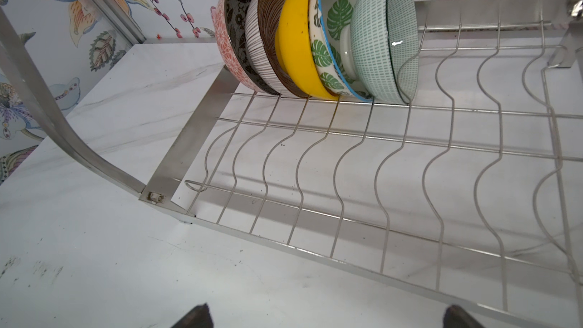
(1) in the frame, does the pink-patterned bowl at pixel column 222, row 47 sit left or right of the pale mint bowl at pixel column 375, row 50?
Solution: left
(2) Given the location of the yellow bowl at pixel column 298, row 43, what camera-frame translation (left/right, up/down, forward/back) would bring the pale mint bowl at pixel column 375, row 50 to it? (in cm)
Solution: left 6.4, up 1.9, forward 2.4
